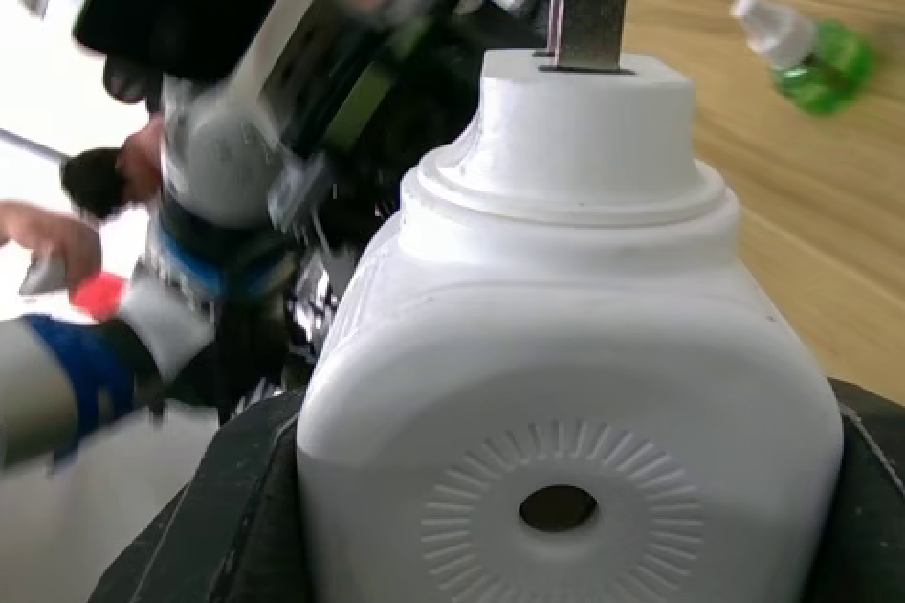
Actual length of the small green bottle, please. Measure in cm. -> 8.0 centimeters
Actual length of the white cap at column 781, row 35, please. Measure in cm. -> 4.6 centimeters
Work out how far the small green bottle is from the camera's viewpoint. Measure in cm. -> 38.7 centimeters
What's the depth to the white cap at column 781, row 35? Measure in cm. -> 38.1 centimeters
